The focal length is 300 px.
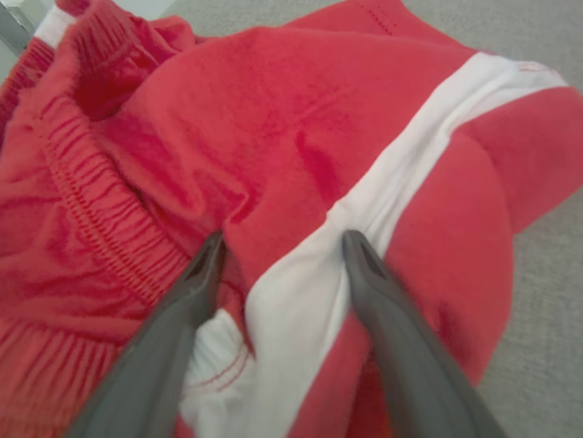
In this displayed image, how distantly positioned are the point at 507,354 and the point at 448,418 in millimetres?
45

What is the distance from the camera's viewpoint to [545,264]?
0.308 ft

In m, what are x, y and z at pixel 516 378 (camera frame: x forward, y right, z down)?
(0.082, 0.065, 0.046)

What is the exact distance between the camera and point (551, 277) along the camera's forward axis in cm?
9.2

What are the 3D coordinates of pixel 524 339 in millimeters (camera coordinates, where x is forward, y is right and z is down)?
(86, 69, 36)

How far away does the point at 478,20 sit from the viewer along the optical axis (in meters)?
0.146

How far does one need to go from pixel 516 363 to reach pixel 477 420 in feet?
0.144

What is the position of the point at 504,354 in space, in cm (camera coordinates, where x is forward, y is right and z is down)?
(8.5, 6.3, 4.0)

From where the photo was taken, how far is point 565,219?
0.099 m

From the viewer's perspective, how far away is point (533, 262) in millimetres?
94

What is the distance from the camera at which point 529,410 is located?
7.9cm

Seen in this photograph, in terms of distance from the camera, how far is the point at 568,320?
87 mm

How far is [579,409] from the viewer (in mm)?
79

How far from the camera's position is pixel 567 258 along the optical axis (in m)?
0.094
